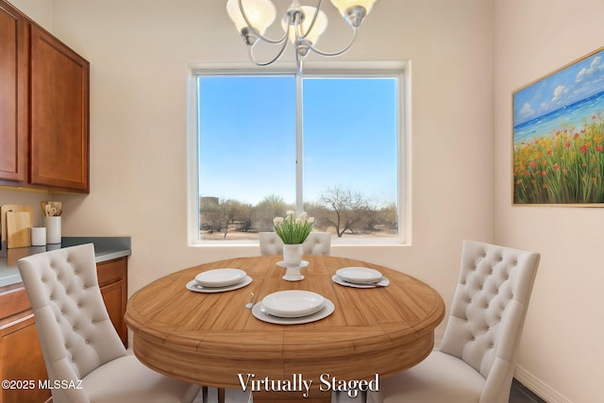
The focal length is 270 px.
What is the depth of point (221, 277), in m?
1.195
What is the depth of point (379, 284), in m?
1.210
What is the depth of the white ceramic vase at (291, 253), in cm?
127.9
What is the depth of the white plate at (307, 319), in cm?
85.9
